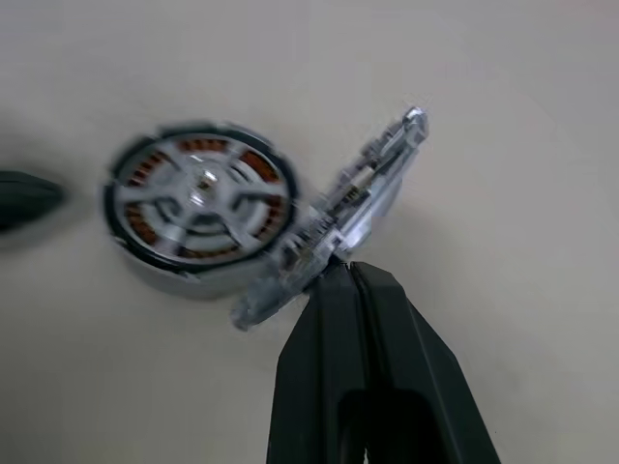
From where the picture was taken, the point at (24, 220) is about 0.18 meters away.
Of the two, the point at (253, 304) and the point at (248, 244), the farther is the point at (248, 244).
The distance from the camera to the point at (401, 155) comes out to 0.11 meters.
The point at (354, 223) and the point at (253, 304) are 0.03 meters apart.
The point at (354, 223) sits 0.10 meters from the camera.
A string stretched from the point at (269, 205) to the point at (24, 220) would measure 0.12 meters.
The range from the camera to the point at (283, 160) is 0.20 meters.
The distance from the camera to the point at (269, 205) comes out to 0.19 meters.
